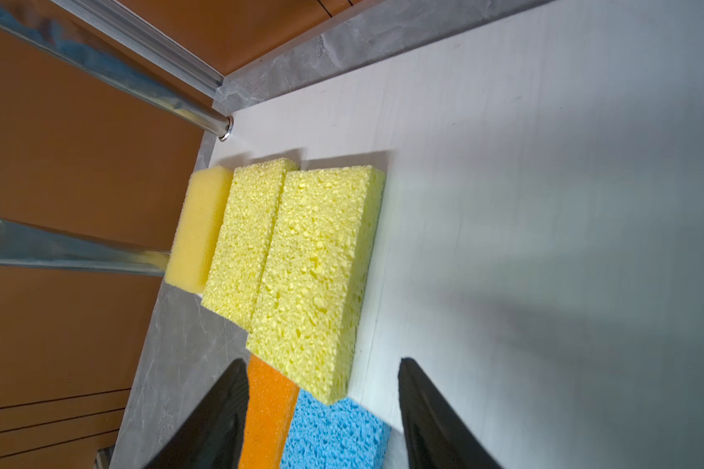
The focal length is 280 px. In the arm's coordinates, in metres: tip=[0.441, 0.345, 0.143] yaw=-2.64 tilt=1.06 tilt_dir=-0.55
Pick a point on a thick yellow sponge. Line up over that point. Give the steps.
Thick yellow sponge: pixel (305, 320)
Going straight down, the gripper lands at: (399, 360)
Error right in the image ≈ -0.049 m
Error up in the image ≈ 0.019 m
Image right, in the arm's axes = (cos(yaw), sin(yaw)) = (cos(-2.64), sin(-2.64)) = (-0.877, -0.481)
Image up, in the arm's axes = (-sin(yaw), cos(yaw)) = (0.481, -0.877)
Move = error right × image right + error up × image up = -0.049 × (-0.877, -0.481) + 0.019 × (0.481, -0.877) = (0.052, 0.007) m
New position = tip + move = (0.441, 0.345) + (0.052, 0.007) = (0.493, 0.352) m
Length of the move = √(0.052² + 0.007²) = 0.052 m
Lined up before moving (within 0.02 m)? 0.052 ≥ 0.02, so no
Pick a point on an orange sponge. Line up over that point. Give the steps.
Orange sponge: pixel (272, 390)
Going straight down, the gripper lands at: (399, 360)
Error right in the image ≈ -0.150 m
Error up in the image ≈ -0.031 m
Image right, in the arm's axes = (cos(yaw), sin(yaw)) = (cos(-2.64), sin(-2.64)) = (-0.877, -0.481)
Image up, in the arm's axes = (-sin(yaw), cos(yaw)) = (0.481, -0.877)
Move = error right × image right + error up × image up = -0.150 × (-0.877, -0.481) + (-0.031) × (0.481, -0.877) = (0.117, 0.099) m
New position = tip + move = (0.441, 0.345) + (0.117, 0.099) = (0.558, 0.444) m
Length of the move = √(0.117² + 0.099²) = 0.153 m
Lined up before moving (within 0.02 m)? 0.153 ≥ 0.02, so no
